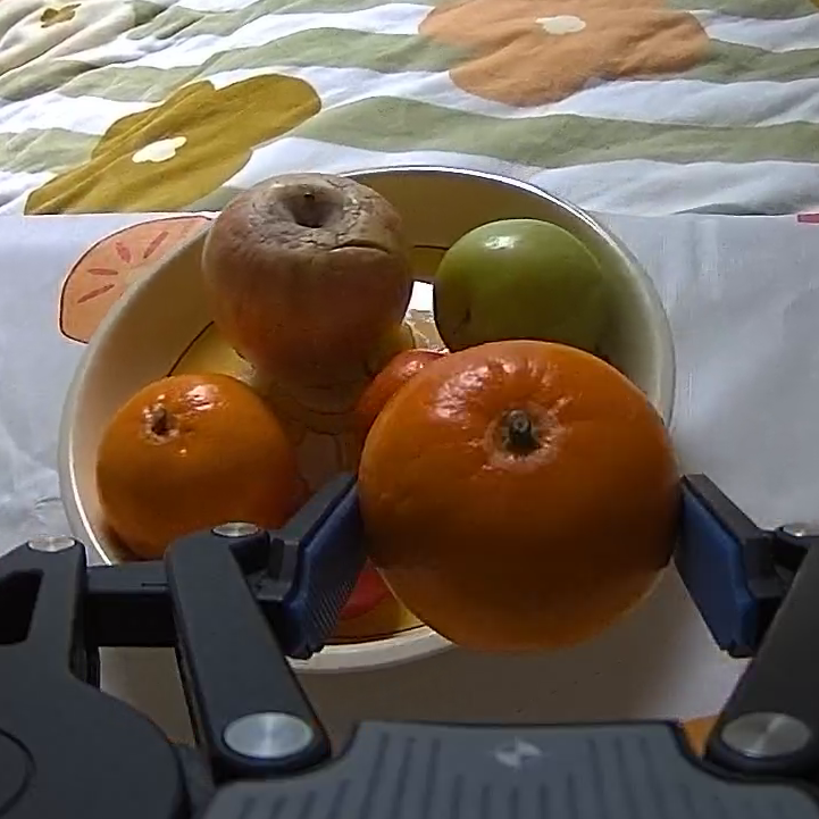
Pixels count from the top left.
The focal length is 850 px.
Operator: Reading this photo left to right like a line of text, which comes first, the green apple near (511, 281) or the wrinkled apple near (309, 281)?
Robot: the wrinkled apple
Operator: Of the wrinkled apple near (309, 281) and the green apple near (511, 281), how many sit further left in the photo than the green apple near (511, 281): one or none?
Robot: one
Operator: Is it false that the mandarin near (517, 481) is closer to the camera than the wrinkled apple near (309, 281)?
Robot: no
